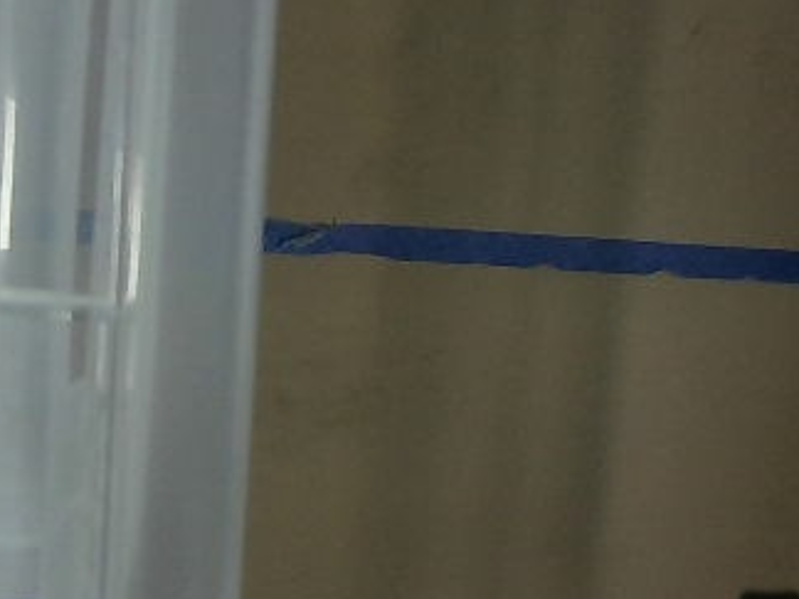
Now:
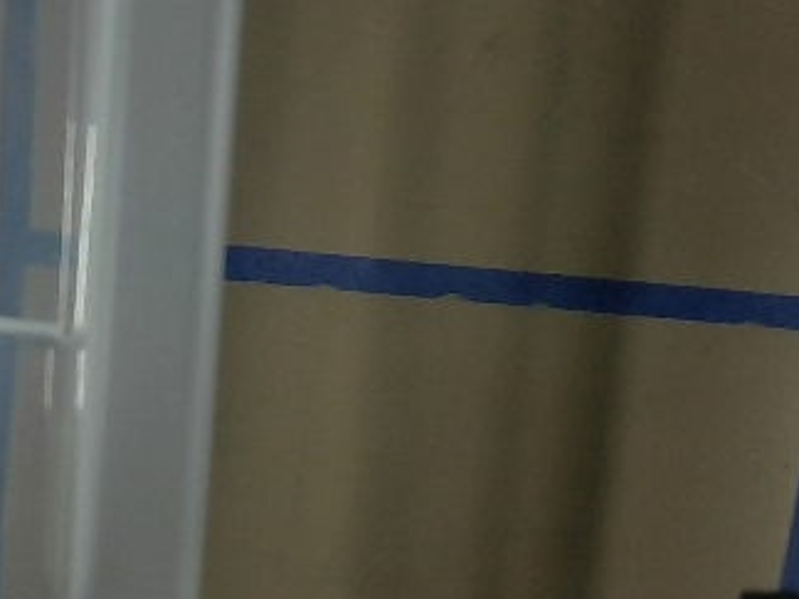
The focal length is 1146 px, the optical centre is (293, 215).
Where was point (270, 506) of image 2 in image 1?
[491, 484]
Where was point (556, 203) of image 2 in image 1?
[761, 180]
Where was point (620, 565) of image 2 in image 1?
out of view
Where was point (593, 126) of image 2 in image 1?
[796, 106]
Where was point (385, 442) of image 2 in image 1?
[602, 418]
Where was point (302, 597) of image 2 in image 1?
[523, 573]
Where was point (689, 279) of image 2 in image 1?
out of view
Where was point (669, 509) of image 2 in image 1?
out of view
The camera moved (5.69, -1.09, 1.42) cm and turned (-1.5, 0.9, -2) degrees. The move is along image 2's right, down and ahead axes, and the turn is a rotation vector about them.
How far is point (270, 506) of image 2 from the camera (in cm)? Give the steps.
In image 1: (491, 484)
Lens distortion: small
Without the rotation = (491, 484) rotated by (1.5, -0.9, 2) degrees = (463, 458)
Disparity in x = 463 - 270 = 193 px
Pixels from centre = 463 - 293 = 170 px
Depth = (focal length * move right - pixels from centre * move ahead) / disparity = (1146 * 5.69 - 170 * 1.42) / 193 = (6520.74 - 241.4) / 193 = 6279.34 / 193 = 32.5 cm
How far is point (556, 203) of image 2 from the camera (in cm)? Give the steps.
In image 1: (761, 180)
Lens distortion: small
Without the rotation = (761, 180) rotated by (1.5, -0.9, 2) degrees = (742, 166)
Disparity in x = 742 - 556 = 186 px
Pixels from centre = 742 - 293 = 449 px
Depth = (focal length * move right - pixels from centre * move ahead) / disparity = (1146 * 5.69 - 449 * 1.42) / 186 = (6520.74 - 637.58) / 186 = 5883.16 / 186 = 31.6 cm
